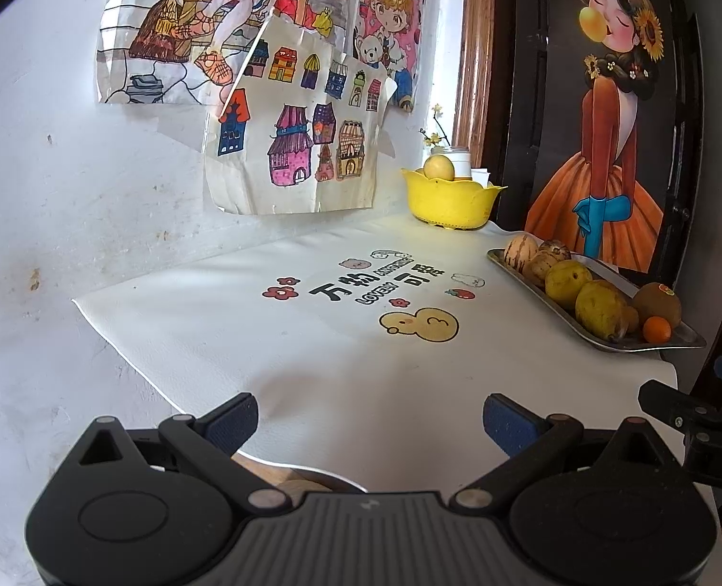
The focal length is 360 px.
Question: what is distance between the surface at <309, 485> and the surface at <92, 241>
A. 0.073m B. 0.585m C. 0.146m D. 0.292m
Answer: D. 0.292m

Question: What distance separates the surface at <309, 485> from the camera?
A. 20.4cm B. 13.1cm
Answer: B. 13.1cm

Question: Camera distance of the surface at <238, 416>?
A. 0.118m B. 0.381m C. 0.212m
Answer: A. 0.118m

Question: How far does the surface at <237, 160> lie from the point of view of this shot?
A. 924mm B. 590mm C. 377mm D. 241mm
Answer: C. 377mm

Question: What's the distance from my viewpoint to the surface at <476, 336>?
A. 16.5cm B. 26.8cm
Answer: B. 26.8cm

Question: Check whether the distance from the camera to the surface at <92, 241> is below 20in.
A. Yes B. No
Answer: A. Yes

